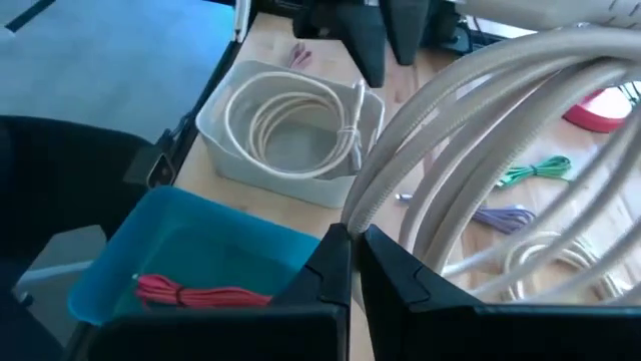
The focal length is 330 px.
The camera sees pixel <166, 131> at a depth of 38 centimetres.
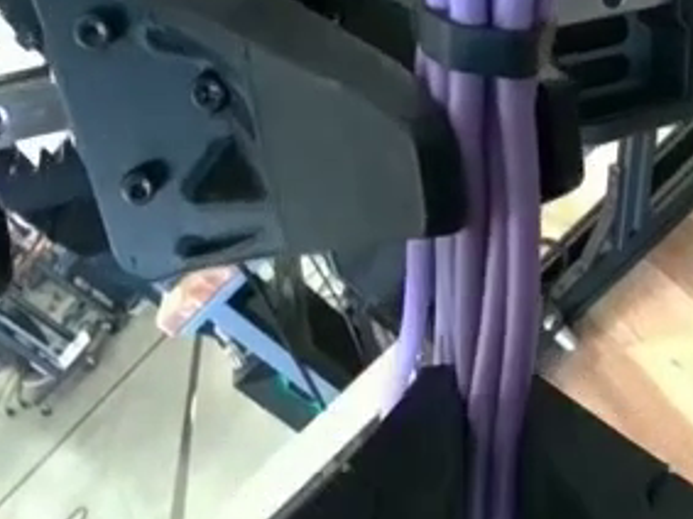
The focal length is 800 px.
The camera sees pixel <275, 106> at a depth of 10 centimetres.
